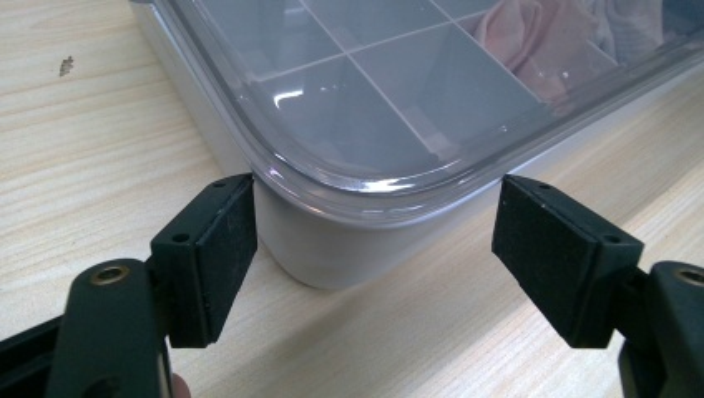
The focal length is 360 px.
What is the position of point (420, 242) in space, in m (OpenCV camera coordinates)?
(0.032, 0.021, 0.170)

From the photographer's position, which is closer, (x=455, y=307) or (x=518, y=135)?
(x=518, y=135)

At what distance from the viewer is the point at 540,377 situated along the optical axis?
15.0 cm

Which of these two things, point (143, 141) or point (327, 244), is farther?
point (143, 141)

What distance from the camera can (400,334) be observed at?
150 mm

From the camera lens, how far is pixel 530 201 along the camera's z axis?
0.09 metres

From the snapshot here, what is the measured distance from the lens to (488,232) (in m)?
0.18

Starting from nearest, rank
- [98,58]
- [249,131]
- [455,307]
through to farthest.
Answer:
[249,131] → [455,307] → [98,58]

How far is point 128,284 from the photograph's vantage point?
0.06 metres

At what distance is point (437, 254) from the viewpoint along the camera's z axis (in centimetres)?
17.2

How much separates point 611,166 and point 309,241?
0.21m

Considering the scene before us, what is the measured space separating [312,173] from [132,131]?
5.50 inches

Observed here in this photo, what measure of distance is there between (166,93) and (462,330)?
192mm

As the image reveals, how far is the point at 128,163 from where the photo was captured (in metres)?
0.17

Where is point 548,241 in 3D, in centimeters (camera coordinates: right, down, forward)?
(4.4, 0.9, 8.0)

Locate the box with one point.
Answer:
[366, 108]

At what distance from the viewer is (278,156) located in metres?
0.09

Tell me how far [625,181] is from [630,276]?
0.18 metres
